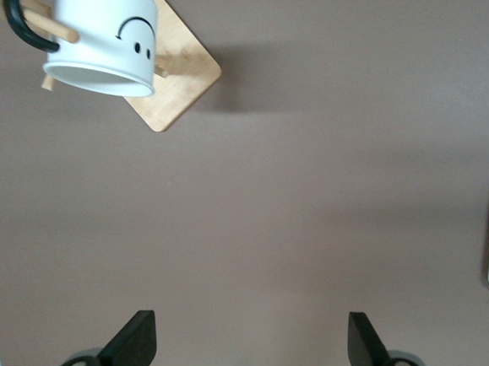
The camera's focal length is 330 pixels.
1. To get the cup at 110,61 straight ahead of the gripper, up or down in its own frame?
up
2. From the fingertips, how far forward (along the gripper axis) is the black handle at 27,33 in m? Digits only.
0.109
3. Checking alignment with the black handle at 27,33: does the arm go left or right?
left
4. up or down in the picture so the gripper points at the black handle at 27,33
up
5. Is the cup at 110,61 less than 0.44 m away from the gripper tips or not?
Yes.
